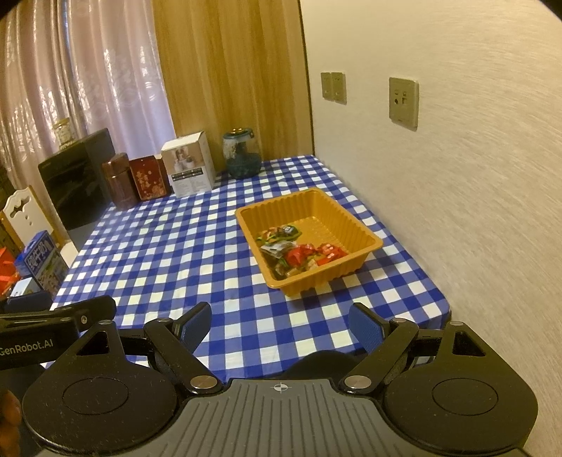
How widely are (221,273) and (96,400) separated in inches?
18.92

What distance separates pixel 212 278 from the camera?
0.51 m

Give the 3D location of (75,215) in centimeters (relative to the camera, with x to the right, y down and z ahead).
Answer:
(-95.5, -13.2, 95.5)

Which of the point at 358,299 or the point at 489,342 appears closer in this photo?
the point at 489,342

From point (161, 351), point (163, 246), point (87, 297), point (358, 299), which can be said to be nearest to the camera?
point (161, 351)

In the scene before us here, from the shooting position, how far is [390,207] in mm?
534

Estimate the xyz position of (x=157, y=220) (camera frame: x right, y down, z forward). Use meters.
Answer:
(-0.366, -0.068, 0.729)

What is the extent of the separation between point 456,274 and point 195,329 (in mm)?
409

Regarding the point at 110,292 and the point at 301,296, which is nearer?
the point at 301,296

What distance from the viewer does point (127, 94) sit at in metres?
1.30

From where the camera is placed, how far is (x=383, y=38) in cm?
35.3

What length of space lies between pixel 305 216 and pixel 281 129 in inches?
17.77

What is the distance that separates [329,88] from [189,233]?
568mm

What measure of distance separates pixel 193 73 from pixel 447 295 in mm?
939

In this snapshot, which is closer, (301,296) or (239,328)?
(239,328)

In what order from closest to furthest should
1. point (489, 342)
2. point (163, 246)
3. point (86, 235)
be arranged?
point (489, 342)
point (163, 246)
point (86, 235)

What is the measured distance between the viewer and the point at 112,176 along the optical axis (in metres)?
0.75

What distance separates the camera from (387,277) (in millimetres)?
446

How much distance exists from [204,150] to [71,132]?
2.409 feet

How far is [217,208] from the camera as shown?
734mm

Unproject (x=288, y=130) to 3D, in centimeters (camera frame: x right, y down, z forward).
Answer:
(3.6, -41.9, 91.2)

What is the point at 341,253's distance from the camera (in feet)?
1.57

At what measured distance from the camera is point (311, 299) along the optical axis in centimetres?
43.3
